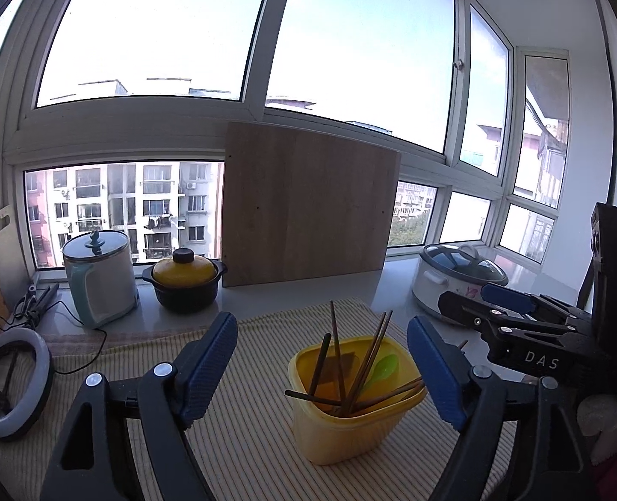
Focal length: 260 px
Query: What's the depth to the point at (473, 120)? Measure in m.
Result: That's 1.109m.
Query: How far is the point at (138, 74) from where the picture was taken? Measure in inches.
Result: 17.0in.
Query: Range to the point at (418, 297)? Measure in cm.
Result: 66.1cm, roughly.
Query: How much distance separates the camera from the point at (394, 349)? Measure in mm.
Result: 307mm.
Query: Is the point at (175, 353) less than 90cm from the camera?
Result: yes
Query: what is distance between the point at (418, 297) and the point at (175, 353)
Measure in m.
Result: Estimated: 0.596m.
